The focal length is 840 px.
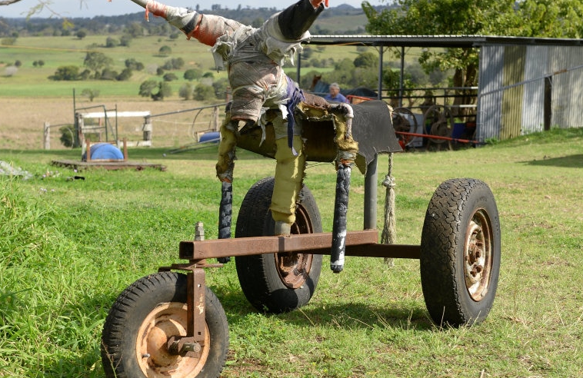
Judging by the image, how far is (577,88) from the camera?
24.5m

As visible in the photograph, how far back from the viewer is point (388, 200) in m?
6.81

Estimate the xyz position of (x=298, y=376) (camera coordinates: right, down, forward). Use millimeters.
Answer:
(34, 968, 4325)

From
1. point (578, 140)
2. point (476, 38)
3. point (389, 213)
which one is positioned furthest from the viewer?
point (476, 38)

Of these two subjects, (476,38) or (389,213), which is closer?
(389,213)

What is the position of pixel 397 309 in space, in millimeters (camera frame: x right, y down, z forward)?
(706, 804, 5617)

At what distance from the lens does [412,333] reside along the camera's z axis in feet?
16.4

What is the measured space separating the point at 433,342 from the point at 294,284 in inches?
45.9

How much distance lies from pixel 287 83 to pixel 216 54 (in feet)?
1.43

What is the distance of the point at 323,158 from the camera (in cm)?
497

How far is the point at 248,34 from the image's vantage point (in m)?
4.46

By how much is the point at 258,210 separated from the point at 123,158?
11720mm

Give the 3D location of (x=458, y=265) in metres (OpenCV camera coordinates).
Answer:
(0.96, 0.44, 4.81)

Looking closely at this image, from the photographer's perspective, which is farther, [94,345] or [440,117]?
[440,117]

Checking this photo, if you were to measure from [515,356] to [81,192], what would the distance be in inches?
291

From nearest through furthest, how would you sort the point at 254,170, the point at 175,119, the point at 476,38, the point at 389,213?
1. the point at 389,213
2. the point at 254,170
3. the point at 476,38
4. the point at 175,119

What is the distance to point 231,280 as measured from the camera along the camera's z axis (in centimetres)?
636

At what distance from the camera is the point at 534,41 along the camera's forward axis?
23.9m

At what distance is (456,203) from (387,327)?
2.90 feet

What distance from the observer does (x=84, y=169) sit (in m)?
14.0

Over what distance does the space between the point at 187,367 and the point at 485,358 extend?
66.5 inches

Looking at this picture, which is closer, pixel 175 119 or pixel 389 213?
pixel 389 213

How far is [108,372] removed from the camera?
3670 millimetres
